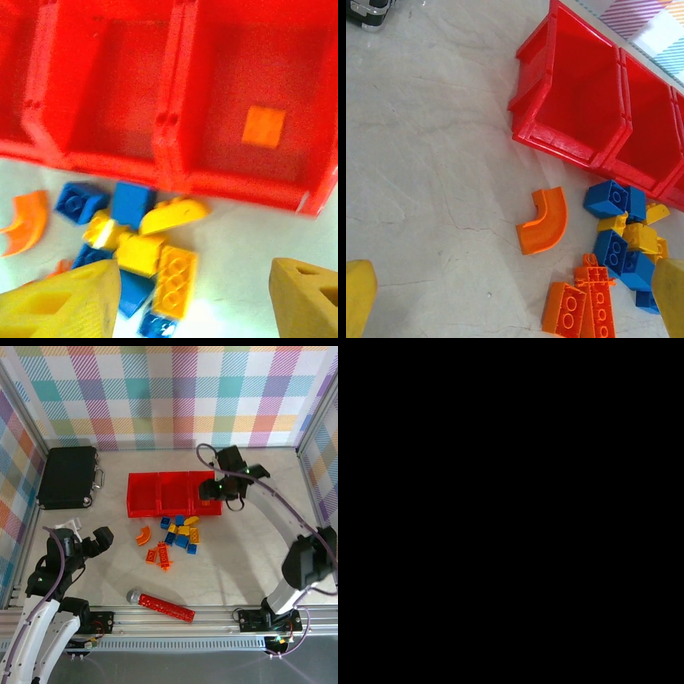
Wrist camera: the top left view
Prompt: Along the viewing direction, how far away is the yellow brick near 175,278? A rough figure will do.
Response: Its depth is about 26 centimeters.

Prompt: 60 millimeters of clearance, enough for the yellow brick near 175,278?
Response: yes

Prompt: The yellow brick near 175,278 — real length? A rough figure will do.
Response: It's about 6 centimeters long.

